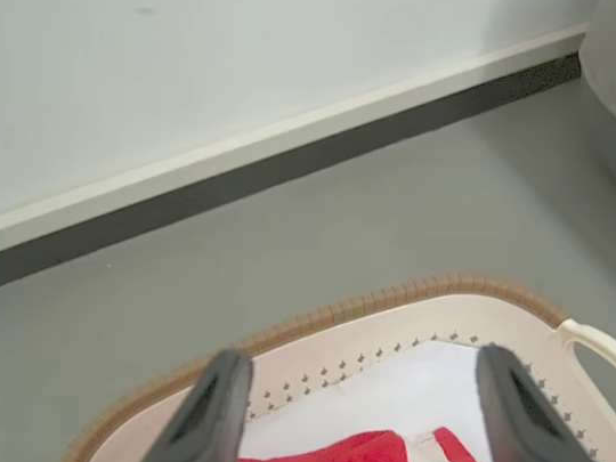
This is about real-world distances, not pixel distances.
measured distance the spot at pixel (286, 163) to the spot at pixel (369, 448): 14 inches
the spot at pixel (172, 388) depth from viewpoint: 11 inches
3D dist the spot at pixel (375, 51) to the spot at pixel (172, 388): 15 inches
